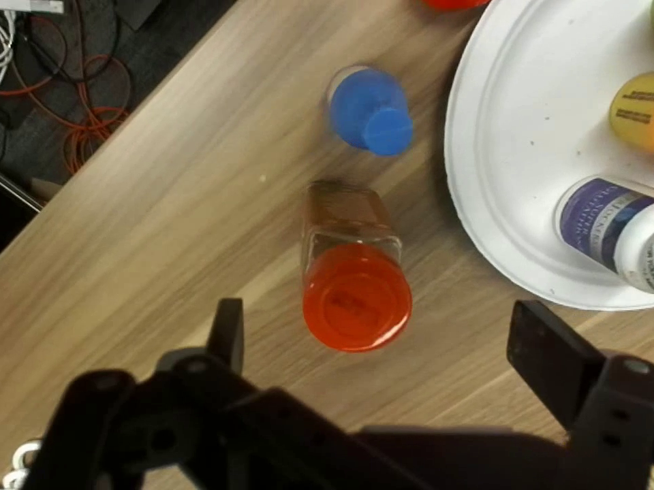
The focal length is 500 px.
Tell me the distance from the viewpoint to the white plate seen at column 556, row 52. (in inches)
10.1 inches
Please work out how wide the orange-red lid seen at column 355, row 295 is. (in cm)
4.3 centimetres
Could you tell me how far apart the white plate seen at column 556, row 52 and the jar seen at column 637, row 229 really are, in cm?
10.0 centimetres
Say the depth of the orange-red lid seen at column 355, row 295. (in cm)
19.7 centimetres
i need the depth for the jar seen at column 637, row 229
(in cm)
22.8 centimetres
